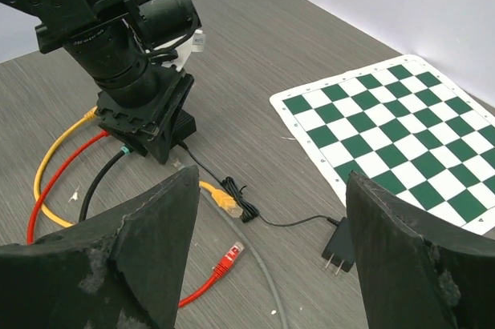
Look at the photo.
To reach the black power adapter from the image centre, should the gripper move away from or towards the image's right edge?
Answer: Towards
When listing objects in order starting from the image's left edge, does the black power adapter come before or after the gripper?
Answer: After
